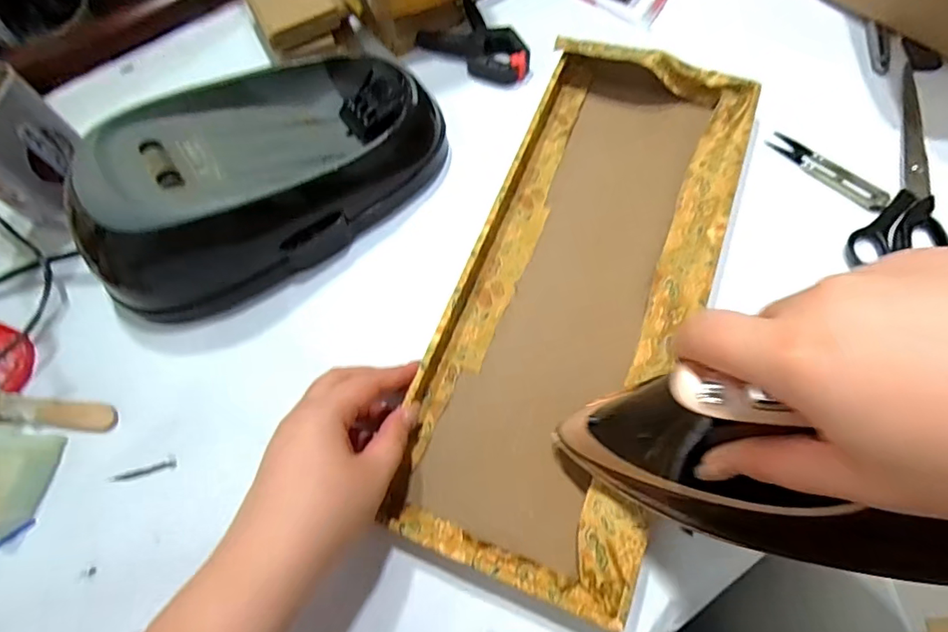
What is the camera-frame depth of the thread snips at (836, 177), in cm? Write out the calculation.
Edge pixels: (769, 140), (884, 208)
Real size across the line of sight ≈ 11.1 cm
Size in pixels = √((884 − 769)² + (208 − 140)²) = 134 px
Focal length ≈ 510 px
Depth = focal length × real size ÷ size in pixels = 510 × 11.1 ÷ 134 = 42.2 cm
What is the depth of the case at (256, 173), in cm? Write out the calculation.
Edge pixels: (82, 257), (424, 87)
Real size across the line of sight ≈ 30.1 cm
Size in pixels = √((424 − 82)² + (257 − 87)²) = 382 px
Depth = focal length × real size ÷ size in pixels = 510 × 30.1 ÷ 382 = 40.2 cm
